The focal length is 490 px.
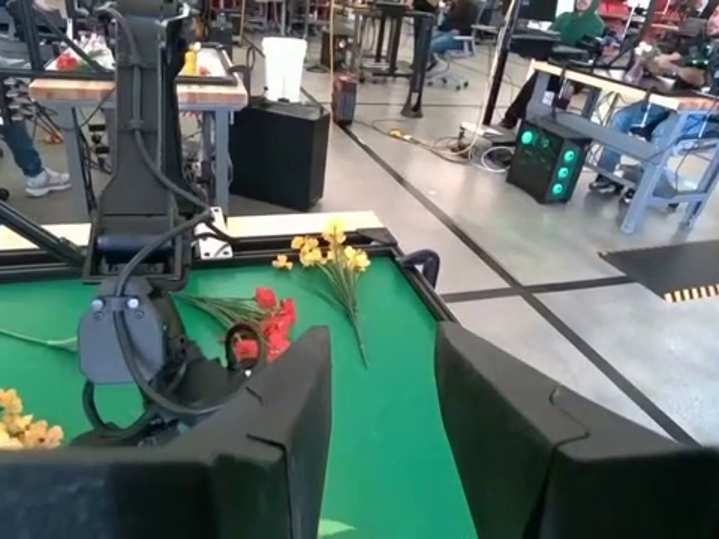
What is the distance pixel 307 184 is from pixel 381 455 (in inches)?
96.77

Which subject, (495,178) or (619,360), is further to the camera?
(495,178)

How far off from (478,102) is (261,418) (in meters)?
5.865

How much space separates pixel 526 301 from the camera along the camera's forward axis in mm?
2376

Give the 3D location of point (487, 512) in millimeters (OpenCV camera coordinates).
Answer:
(20, 39, 79)

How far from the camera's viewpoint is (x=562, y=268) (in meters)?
2.715

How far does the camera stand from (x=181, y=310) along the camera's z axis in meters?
0.686

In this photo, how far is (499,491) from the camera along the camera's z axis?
7.5cm

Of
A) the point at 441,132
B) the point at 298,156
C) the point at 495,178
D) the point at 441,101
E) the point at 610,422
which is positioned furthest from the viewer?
the point at 441,101

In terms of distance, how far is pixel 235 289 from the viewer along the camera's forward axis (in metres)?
0.740

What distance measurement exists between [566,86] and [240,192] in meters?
2.464

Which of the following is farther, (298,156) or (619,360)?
(298,156)

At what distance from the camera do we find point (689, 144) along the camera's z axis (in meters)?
3.187

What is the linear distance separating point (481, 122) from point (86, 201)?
372.1 cm

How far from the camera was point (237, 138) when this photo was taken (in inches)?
109.52

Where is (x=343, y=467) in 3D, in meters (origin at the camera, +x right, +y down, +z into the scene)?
(-0.017, 0.205, 0.501)

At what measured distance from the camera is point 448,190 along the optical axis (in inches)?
138.83

